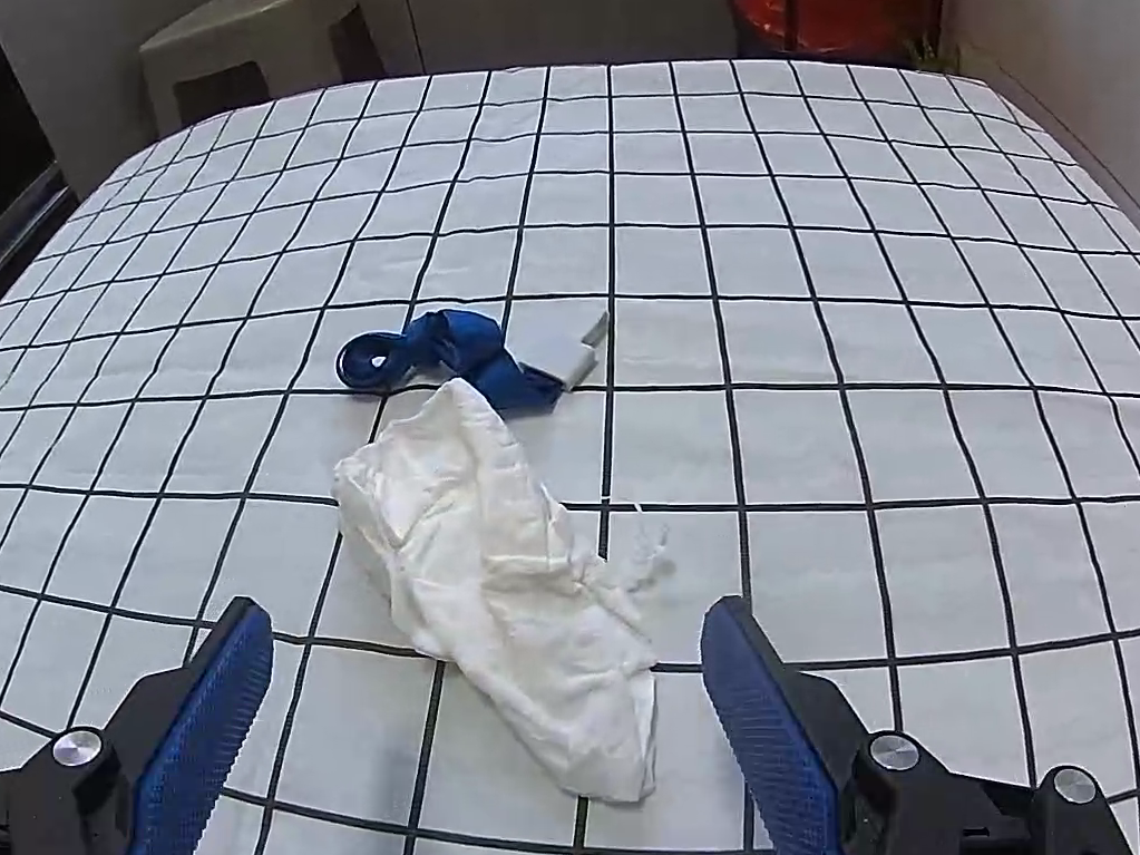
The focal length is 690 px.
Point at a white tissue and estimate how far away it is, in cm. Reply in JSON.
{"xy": [491, 580], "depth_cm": 16.1}
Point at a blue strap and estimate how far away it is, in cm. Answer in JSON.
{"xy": [467, 343], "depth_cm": 20.8}
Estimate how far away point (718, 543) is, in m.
0.177
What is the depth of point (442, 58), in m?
1.026
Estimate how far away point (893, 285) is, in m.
0.229
